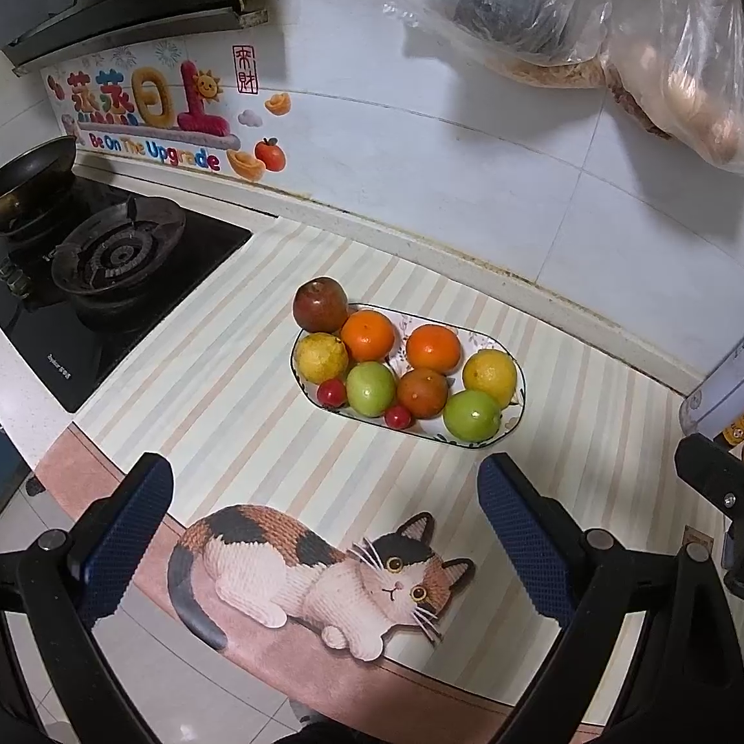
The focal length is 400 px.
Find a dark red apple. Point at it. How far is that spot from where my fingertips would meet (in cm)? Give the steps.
Where the fingertips would meet: pixel (322, 446), depth ≈ 13.1 cm
Dark red apple: pixel (321, 304), depth ≈ 43.9 cm
Forward = object depth - fingertip depth = 43.9 - 13.1 = 30.8 cm
Right of the fingertips ≈ -0.1 cm
Down from the fingertips ≈ -7.7 cm
Straight-line distance = sqrt(forward^2 + right^2 + down^2) = sqrt(30.8^2 + (-0.1)^2 + (-7.7)^2) = 31.7 cm
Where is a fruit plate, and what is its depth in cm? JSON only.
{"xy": [512, 415], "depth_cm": 40.6}
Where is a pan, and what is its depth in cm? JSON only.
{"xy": [37, 176], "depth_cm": 57.9}
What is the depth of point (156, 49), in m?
0.509
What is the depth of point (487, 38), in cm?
22.6
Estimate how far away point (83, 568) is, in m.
0.063
